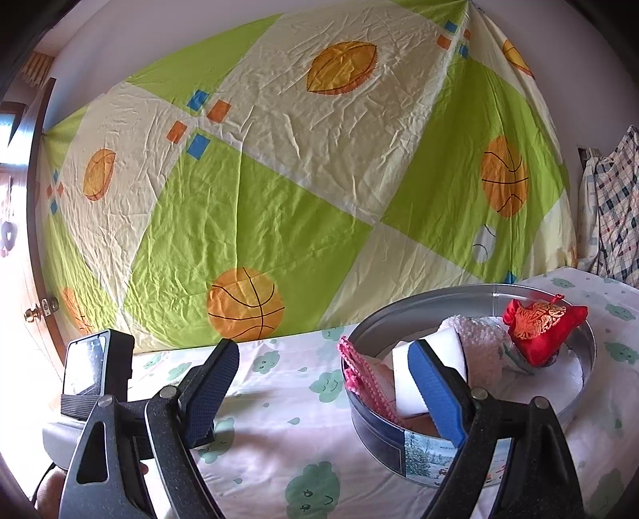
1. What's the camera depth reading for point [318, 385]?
291 mm
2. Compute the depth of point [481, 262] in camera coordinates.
401 mm
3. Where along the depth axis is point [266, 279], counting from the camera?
401 mm
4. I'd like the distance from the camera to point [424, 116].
327 mm
